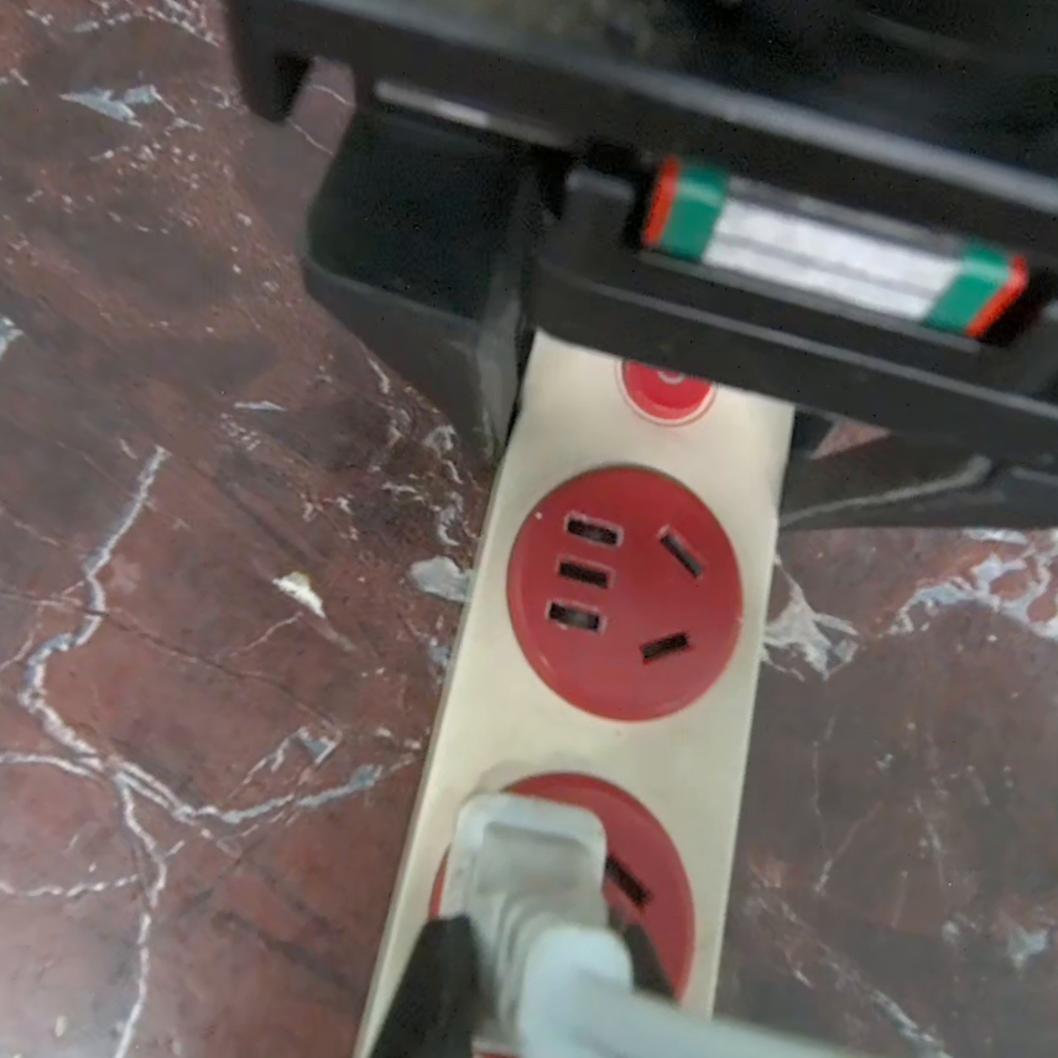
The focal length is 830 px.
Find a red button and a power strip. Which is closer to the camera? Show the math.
Red button: at (653, 399), depth ~ 13.6 cm
Power strip: at (514, 734), depth ~ 11.4 cm
Comparison: 11.4 < 13.6
Closer: power strip
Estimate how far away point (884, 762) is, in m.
0.17
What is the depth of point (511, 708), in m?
0.12
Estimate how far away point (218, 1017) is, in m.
0.13
